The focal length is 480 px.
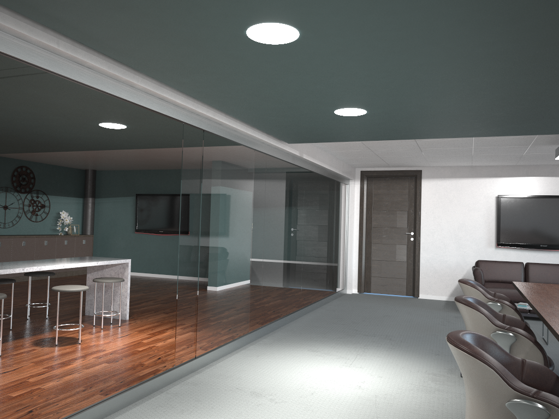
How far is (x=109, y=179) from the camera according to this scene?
413 inches

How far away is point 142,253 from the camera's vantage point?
1010 centimetres

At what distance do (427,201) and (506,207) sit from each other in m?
1.19

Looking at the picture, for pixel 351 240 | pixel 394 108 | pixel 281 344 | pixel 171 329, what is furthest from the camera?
pixel 351 240

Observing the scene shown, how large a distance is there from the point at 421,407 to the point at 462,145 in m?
3.77

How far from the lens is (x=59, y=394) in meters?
3.15

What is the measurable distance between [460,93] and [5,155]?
315 inches

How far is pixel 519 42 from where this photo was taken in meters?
2.26

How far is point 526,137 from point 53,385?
5.11m

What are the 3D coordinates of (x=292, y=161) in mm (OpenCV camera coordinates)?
(151, -568, 5689)

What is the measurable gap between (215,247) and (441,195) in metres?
5.13

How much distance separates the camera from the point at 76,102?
12.1ft

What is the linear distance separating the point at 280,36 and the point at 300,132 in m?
2.36

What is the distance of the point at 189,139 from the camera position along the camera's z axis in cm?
365

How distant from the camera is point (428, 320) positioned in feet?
20.1

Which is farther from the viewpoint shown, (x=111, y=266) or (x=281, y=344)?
(x=111, y=266)

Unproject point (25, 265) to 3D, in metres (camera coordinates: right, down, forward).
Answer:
(-2.34, 0.52, 4.46)

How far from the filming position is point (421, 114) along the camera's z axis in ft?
12.2

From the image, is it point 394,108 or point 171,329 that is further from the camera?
point 171,329

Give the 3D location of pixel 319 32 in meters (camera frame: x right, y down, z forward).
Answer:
(0.18, -0.81, 2.21)

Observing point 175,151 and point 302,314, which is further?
point 175,151

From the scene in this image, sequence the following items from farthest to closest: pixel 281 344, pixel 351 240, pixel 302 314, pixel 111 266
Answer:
pixel 351 240 > pixel 302 314 > pixel 111 266 > pixel 281 344

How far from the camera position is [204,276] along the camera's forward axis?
152 inches
